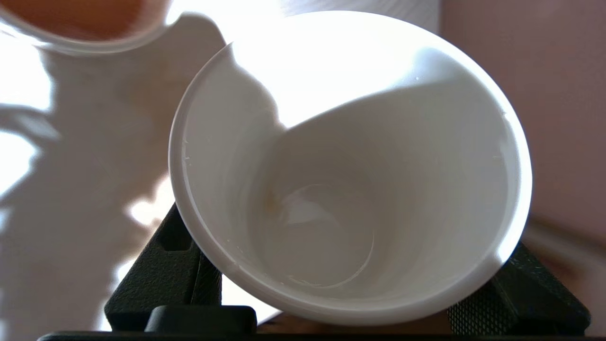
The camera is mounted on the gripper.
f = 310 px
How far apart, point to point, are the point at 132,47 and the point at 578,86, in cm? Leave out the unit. 52.0
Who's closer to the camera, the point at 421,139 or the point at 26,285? point at 421,139
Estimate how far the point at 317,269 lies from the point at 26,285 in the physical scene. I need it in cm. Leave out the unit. 22.0
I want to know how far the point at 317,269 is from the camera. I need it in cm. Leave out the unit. 13.1
